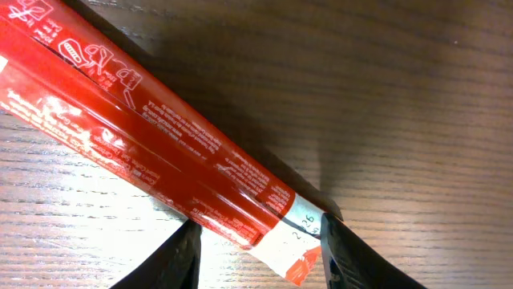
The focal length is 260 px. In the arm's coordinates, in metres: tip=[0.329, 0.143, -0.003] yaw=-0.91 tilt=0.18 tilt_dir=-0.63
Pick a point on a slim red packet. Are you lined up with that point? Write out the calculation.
Slim red packet: pixel (78, 91)
Where the gripper would land: (253, 238)
Gap right in the picture ≈ -0.045 m
Gap up in the picture ≈ 0.056 m
Picture right, in the arm's axes = (cos(yaw), sin(yaw)) = (cos(-0.91), sin(-0.91)) = (0.614, -0.790)
Picture up, in the arm's axes = (-sin(yaw), cos(yaw)) = (0.790, 0.614)
Move = gap right × picture right + gap up × picture up = -0.045 × (0.614, -0.790) + 0.056 × (0.790, 0.614) = (0.017, 0.070) m
Goal = tip + move = (0.329, 0.143) + (0.017, 0.070) = (0.346, 0.213) m
Length of the move = √(0.017² + 0.070²) = 0.072 m
Lined up (within 0.02 m)? 0.072 ≥ 0.02, so no
